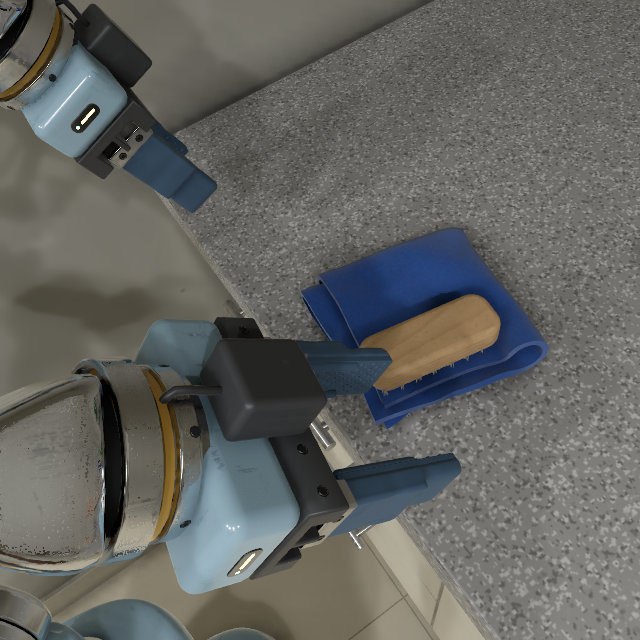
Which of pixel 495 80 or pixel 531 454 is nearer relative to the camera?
pixel 531 454

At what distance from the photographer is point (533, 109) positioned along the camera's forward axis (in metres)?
0.570

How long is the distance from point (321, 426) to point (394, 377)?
0.179 metres

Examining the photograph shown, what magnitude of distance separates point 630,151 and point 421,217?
198 millimetres

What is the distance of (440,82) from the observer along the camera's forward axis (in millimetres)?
610

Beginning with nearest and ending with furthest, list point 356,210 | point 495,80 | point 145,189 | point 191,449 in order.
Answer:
point 191,449
point 356,210
point 495,80
point 145,189

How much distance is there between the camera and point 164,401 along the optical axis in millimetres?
193

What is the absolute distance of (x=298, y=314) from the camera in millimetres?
474

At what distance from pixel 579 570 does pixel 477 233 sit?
266 millimetres

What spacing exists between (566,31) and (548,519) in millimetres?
522

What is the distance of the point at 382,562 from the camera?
1.217m

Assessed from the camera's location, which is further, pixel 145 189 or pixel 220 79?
pixel 145 189

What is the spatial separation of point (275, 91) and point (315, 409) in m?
0.511

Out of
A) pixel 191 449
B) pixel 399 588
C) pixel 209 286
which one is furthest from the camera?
pixel 399 588

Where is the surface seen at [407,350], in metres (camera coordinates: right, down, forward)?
(0.057, 0.020, 0.380)

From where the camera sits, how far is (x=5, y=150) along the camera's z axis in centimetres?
54.6

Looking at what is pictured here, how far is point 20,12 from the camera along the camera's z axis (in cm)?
28.5

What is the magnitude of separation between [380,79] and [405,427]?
15.54 inches

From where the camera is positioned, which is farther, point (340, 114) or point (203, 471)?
point (340, 114)

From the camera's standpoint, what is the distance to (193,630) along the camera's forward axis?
119.2cm

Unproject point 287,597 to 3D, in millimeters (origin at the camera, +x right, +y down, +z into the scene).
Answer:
(-66, 567, 1203)

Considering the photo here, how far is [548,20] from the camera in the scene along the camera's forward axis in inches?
25.39

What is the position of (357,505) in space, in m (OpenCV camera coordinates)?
(0.015, 0.072, 0.229)
